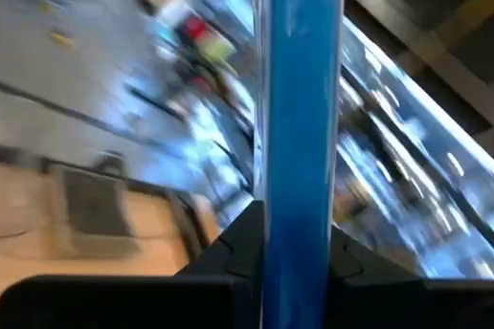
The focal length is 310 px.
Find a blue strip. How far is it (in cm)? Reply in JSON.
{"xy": [304, 9], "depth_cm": 5.4}
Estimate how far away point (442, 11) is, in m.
2.79
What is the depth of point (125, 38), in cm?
372.6
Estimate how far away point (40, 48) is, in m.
2.33
